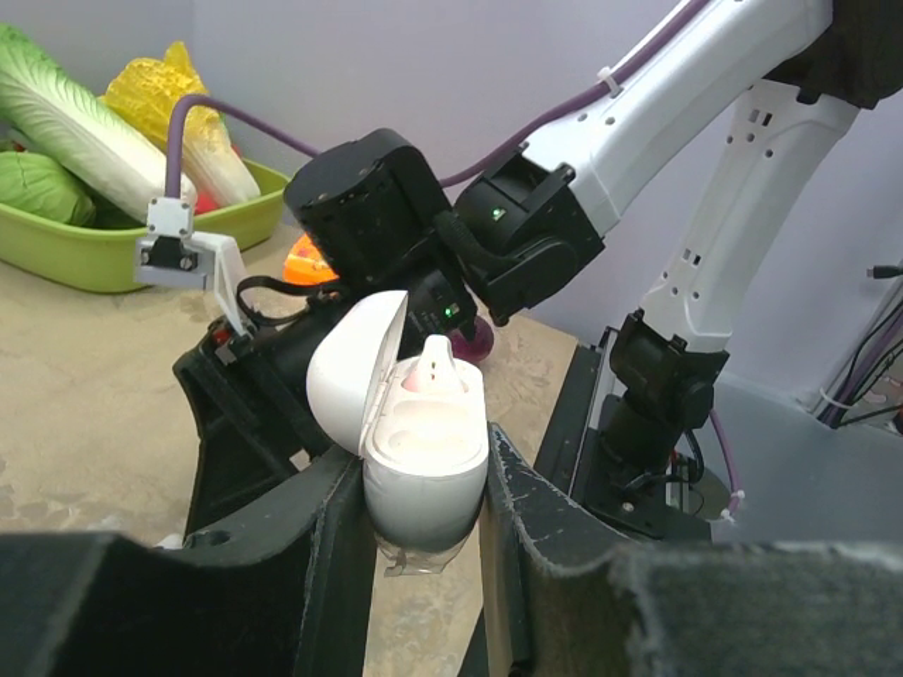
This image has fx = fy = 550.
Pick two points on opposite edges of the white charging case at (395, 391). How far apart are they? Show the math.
Physical size ≈ 5.4 cm
Edge pixels: (351, 310), (470, 528)
Apparent size = √((470 - 351)² + (528 - 310)²) = 248 px
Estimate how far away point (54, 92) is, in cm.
54.1
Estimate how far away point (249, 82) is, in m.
0.810
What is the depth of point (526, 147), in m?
0.317
